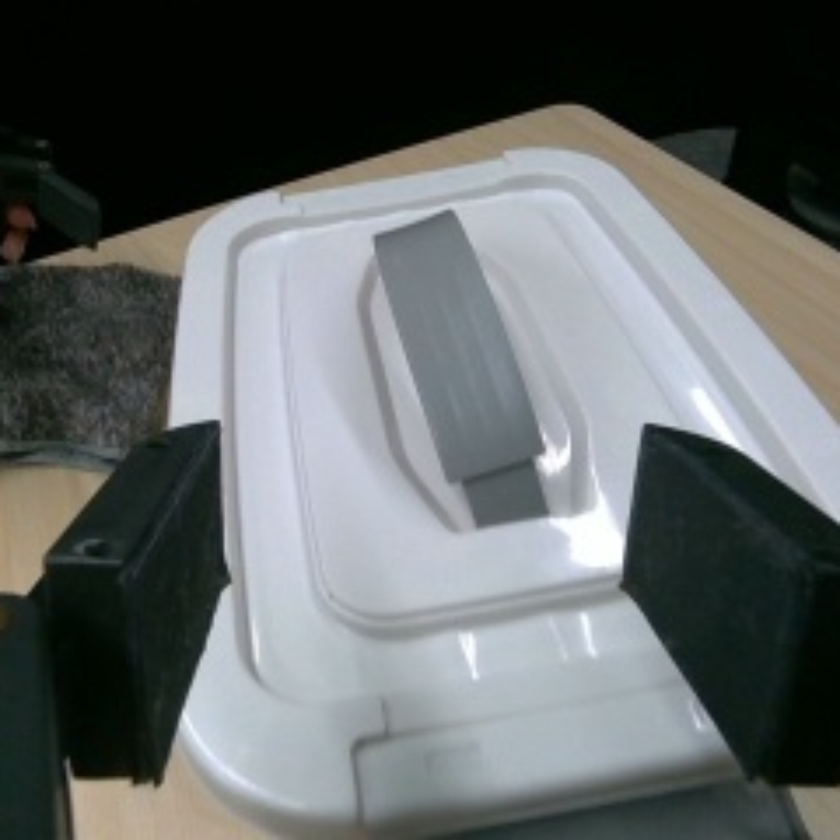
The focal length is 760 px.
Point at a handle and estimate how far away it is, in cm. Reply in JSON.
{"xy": [460, 369], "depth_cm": 18.4}
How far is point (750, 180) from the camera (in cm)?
153.5
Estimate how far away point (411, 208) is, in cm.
30.0
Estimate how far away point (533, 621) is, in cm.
16.4
